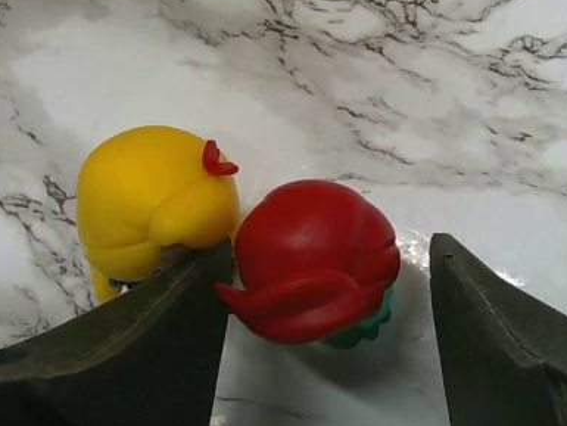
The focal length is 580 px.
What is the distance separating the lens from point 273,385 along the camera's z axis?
0.514 ft

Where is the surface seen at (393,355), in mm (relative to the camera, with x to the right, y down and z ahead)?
(28, 36, 148)

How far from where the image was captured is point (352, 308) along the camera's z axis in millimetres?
109

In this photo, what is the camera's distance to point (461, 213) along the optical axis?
151mm

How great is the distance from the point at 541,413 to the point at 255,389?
10.5 centimetres

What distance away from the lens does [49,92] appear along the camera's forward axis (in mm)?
216

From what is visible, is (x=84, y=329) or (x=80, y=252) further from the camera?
(x=80, y=252)

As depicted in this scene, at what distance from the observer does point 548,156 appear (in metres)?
0.15

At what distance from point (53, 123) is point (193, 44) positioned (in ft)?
0.19

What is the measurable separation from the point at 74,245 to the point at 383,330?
0.10 meters

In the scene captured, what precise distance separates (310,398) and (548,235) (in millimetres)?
74

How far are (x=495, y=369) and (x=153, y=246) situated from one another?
0.254 ft

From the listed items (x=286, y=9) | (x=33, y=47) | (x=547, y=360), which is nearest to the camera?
(x=547, y=360)

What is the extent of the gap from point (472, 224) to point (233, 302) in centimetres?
7.0

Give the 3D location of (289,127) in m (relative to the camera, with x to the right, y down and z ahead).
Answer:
(0.002, -0.026, 0.177)

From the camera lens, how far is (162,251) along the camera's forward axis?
0.13 meters

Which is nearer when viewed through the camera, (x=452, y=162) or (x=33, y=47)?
(x=452, y=162)

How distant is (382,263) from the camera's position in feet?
0.39

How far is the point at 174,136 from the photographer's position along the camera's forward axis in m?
0.14

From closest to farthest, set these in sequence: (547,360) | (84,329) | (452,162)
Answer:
(547,360)
(84,329)
(452,162)

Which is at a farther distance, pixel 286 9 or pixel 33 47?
pixel 33 47

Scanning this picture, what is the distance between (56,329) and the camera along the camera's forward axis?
0.314ft

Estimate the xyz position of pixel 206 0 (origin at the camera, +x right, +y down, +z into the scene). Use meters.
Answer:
(-0.027, -0.075, 0.204)
